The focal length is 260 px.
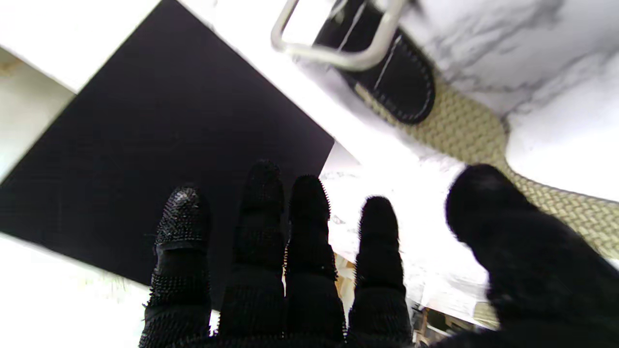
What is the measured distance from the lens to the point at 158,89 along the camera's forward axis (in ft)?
0.47

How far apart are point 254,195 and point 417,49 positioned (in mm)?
96

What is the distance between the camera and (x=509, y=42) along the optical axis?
100 millimetres

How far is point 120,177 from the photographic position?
13.0 centimetres

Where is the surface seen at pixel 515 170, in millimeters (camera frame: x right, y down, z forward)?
(128, -4, 158)

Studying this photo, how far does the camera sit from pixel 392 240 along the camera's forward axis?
117 millimetres

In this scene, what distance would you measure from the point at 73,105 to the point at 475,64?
18.3cm

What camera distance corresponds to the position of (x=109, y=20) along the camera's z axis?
19.6 cm

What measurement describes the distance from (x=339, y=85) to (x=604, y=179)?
5.87 inches

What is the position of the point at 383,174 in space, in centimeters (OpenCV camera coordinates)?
(7.0, -0.2, 23.2)

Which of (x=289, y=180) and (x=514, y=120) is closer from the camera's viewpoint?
(x=514, y=120)

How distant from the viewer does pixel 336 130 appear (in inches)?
7.95

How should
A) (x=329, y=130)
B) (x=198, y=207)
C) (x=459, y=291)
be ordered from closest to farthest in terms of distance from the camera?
(x=198, y=207)
(x=329, y=130)
(x=459, y=291)

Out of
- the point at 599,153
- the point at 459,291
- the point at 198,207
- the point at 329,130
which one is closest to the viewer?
the point at 198,207

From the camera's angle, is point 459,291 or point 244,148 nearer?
point 244,148

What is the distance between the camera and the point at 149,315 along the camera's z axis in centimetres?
8.5

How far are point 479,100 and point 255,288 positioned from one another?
0.432ft

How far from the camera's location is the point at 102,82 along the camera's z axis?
0.13m

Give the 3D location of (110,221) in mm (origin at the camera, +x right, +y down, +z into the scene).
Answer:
(-93, 21, 127)

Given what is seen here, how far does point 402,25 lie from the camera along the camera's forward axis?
11.2 centimetres

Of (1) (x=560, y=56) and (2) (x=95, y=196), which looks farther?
(2) (x=95, y=196)

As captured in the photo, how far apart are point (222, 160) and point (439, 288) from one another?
0.60 meters

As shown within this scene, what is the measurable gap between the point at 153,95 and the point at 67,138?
44 millimetres
